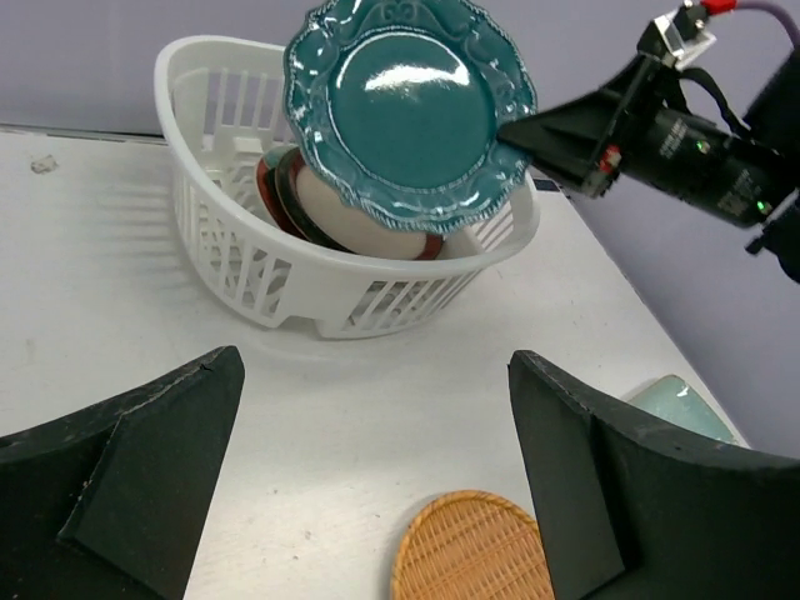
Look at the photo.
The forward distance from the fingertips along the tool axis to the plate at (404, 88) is 12 inches.
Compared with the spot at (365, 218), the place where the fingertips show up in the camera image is lower.
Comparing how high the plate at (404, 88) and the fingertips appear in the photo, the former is higher.
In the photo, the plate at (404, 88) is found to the right of the gripper.
